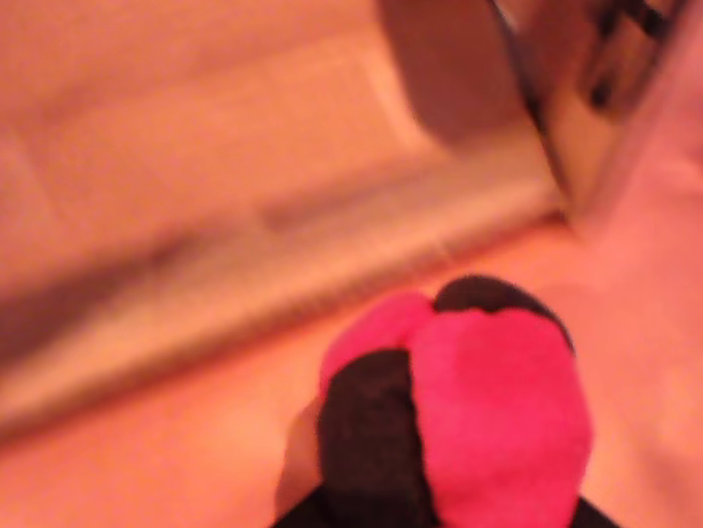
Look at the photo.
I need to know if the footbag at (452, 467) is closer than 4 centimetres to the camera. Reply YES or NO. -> NO
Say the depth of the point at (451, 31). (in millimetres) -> around 166 millimetres
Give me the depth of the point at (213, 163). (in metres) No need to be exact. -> around 0.15 metres
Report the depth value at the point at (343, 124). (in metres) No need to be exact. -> around 0.16 metres
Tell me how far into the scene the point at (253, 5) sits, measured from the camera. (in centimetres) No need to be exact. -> around 16 centimetres
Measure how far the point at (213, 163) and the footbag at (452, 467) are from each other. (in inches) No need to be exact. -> around 4 inches
